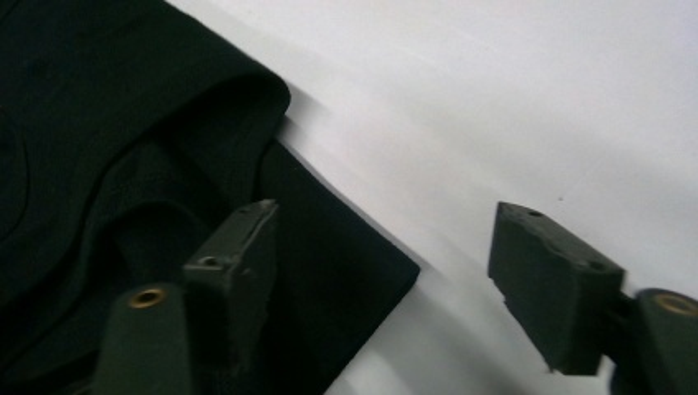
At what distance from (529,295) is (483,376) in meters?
0.042

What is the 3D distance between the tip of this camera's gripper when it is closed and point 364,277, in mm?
22

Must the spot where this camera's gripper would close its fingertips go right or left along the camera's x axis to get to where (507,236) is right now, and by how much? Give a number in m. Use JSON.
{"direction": "right", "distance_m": 0.029}

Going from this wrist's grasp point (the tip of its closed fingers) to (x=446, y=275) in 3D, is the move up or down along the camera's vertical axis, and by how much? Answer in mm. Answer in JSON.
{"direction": "down", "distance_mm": 20}

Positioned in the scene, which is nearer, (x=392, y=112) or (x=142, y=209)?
(x=142, y=209)

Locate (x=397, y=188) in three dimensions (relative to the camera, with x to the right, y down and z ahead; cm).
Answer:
(1.9, -0.3, 13.8)

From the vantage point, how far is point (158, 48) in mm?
164

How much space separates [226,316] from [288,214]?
6.8 cm

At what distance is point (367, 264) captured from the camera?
122 mm

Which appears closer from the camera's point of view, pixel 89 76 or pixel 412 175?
pixel 412 175

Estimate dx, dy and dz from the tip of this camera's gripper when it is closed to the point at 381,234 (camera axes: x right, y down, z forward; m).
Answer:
(0.002, 0.006, 0.011)

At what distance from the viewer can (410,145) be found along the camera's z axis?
0.144 m

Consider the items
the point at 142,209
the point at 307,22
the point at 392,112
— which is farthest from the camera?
the point at 307,22

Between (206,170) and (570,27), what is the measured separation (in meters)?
0.164

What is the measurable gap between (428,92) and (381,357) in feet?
0.350

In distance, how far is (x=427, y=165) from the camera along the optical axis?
0.139 m

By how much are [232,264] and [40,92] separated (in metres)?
0.178

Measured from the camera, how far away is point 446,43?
0.164 m

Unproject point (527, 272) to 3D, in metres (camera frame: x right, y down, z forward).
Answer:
(0.039, 0.016, 0.078)

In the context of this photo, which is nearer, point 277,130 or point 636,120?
point 636,120

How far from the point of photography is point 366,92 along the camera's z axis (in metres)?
0.161

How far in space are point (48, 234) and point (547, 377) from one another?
0.642ft

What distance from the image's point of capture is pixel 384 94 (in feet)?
0.521

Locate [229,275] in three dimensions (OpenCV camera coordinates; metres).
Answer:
(-0.021, 0.014, 0.063)

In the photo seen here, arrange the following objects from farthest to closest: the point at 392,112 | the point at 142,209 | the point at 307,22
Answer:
the point at 307,22 → the point at 392,112 → the point at 142,209

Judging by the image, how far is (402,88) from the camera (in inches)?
6.22

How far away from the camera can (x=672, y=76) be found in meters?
0.133
